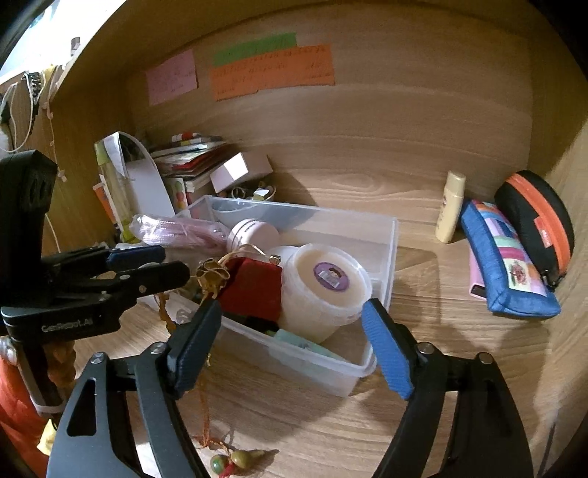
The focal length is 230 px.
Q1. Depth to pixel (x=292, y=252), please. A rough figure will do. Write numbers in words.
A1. Two hundred forty-three millimetres.

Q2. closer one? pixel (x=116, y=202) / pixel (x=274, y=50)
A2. Pixel (x=274, y=50).

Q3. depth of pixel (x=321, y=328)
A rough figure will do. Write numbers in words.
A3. One hundred forty-seven millimetres.

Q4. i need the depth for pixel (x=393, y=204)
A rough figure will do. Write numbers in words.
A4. Three hundred twenty-seven millimetres.

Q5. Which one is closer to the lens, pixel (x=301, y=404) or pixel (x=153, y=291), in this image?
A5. Pixel (x=153, y=291).

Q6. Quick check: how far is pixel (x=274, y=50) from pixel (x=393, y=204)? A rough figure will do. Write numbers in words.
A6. Three hundred millimetres.

